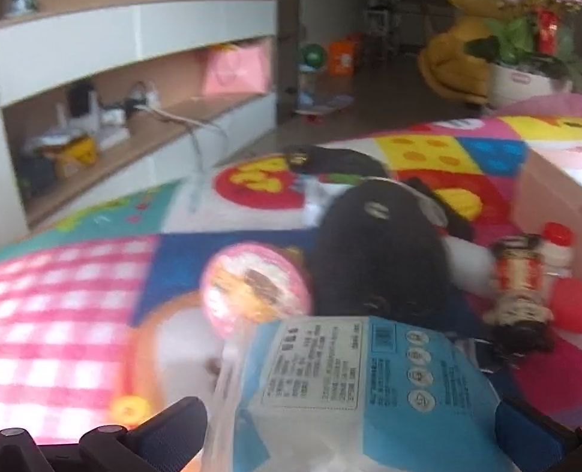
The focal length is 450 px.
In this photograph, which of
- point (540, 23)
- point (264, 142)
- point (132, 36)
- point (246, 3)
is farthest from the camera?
point (264, 142)

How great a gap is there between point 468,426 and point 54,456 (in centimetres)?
10.6

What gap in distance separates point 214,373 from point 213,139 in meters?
1.735

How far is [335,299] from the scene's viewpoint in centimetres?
19.7

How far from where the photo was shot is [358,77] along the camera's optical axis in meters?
3.937

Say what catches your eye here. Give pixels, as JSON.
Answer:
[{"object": "blue tissue pack", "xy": [362, 378]}]

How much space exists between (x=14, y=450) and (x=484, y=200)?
1.272 ft

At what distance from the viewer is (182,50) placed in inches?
62.64

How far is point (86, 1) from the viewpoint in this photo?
124.6 centimetres

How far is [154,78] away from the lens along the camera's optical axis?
189.2 cm

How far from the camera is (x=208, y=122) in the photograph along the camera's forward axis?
5.902 ft

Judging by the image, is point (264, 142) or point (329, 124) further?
point (329, 124)

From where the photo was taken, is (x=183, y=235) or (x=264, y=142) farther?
(x=264, y=142)

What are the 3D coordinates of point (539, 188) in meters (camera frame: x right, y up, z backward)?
(0.176, 0.039, -0.288)

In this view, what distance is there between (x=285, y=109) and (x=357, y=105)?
1.930 ft

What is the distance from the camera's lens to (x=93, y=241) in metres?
0.328

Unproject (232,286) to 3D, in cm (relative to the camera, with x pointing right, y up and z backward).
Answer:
(-2.8, -2.4, -21.2)

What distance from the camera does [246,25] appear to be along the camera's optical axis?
6.528ft
